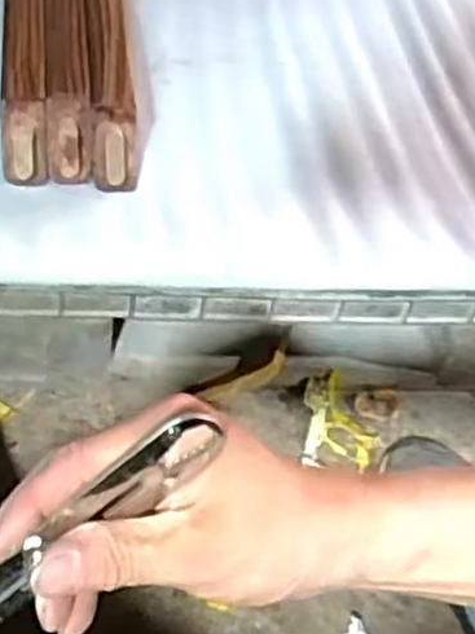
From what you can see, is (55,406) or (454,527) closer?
(454,527)

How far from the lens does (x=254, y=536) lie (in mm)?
325

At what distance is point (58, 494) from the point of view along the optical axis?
32.3 cm

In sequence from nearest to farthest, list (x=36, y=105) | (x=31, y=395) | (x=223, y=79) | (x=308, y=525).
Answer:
1. (x=308, y=525)
2. (x=36, y=105)
3. (x=31, y=395)
4. (x=223, y=79)

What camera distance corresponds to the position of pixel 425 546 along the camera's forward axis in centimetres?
34.5

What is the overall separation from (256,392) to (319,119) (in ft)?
0.955

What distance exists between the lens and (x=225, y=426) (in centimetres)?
34.4

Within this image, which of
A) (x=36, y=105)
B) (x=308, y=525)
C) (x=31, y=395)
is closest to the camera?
(x=308, y=525)

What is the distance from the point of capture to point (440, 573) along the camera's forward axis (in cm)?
34.8

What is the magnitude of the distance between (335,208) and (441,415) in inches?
9.19

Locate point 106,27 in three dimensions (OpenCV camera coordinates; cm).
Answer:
(-12.7, -28.2, 85.5)

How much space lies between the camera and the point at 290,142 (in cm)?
92.0

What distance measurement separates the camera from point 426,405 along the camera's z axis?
36.13 inches

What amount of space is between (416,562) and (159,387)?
560 mm

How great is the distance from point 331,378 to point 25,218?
344 millimetres

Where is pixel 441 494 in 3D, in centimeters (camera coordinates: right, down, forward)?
(7.7, 6.8, 35.4)

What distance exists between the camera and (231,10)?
3.480 feet

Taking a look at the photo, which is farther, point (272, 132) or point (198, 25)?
point (198, 25)

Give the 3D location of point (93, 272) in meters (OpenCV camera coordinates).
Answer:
(-0.121, -0.037, 0.747)

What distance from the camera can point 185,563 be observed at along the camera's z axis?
0.322m

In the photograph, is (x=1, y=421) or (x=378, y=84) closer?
(x=1, y=421)

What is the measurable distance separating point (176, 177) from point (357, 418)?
0.293m

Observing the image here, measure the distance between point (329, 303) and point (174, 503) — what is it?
468 millimetres
